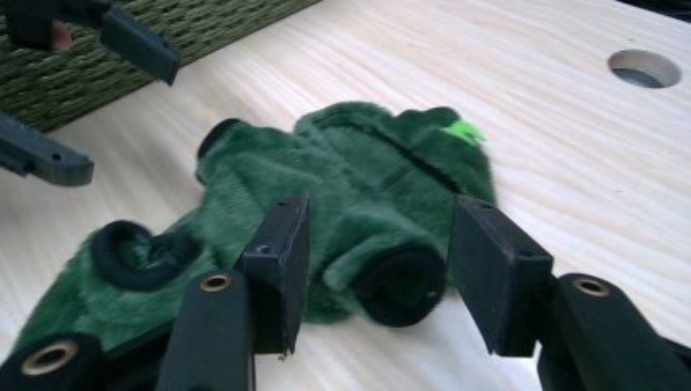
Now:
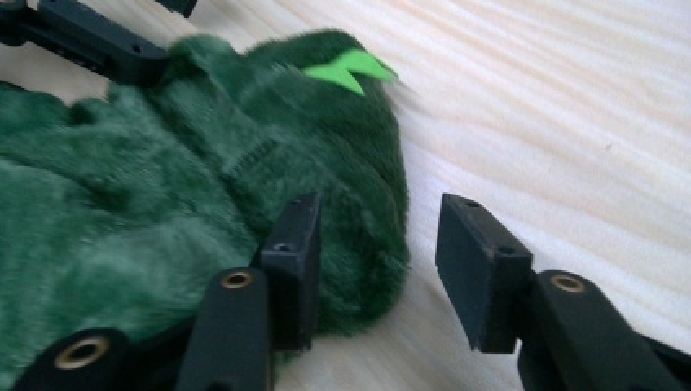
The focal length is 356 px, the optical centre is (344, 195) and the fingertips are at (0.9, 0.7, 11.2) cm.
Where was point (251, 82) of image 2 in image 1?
[418, 132]
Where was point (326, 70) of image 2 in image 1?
[451, 131]
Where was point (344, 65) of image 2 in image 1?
[460, 129]
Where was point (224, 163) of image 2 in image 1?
[369, 182]
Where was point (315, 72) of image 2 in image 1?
[448, 130]
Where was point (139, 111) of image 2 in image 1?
[326, 144]
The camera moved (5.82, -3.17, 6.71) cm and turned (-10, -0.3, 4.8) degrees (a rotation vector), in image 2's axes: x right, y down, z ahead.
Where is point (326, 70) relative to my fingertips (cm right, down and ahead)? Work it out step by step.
In image 1: (451, 131)
Lens distortion: small
Corrected for the turn = (451, 131) rotated by (10, 0.3, -4.8) degrees = (450, 54)
Shift in x = 450 - 326 = 124 px
Pixels from centre = 450 - 344 = 106 px
Depth = (focal length * move right - pixels from centre * move ahead) / shift = (356 * 5.82 - 106 * 6.71) / 124 = (2071.92 - 711.26) / 124 = 1360.66 / 124 = 11.0 cm
Right of the camera = (x - centre x) * depth / focal length = (326 - 344) * 11.0 / 356 = -0.6 cm
Down from the camera = (y - centre y) * depth / focal length = (70 - 195) * 11.0 / 356 = -3.9 cm
Offset = (right, down, depth) - fingertips = (-0.6, -3.9, 11.0) - (0.9, 0.7, 11.2) = (-1.5, -4.6, -0.2) cm
Between the fingers? no
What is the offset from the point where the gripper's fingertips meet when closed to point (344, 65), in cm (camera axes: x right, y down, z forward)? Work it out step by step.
In image 1: (460, 129)
Lens distortion: small
Corrected for the turn = (460, 129) rotated by (10, 0.3, -4.8) degrees = (459, 51)
Shift in x = 459 - 344 = 115 px
Pixels from centre = 459 - 344 = 115 px
Depth = (focal length * move right - pixels from centre * move ahead) / shift = (356 * 5.82 - 115 * 6.71) / 115 = (2071.92 - 771.65) / 115 = 1300.27 / 115 = 11.3 cm
Right of the camera = (x - centre x) * depth / focal length = (344 - 344) * 11.3 / 356 = 0.0 cm
Down from the camera = (y - centre y) * depth / focal length = (65 - 195) * 11.3 / 356 = -4.1 cm
Offset = (right, down, depth) - fingertips = (0.0, -4.1, 11.3) - (0.9, 0.7, 11.2) = (-0.9, -4.8, 0.1) cm
Between the fingers? no
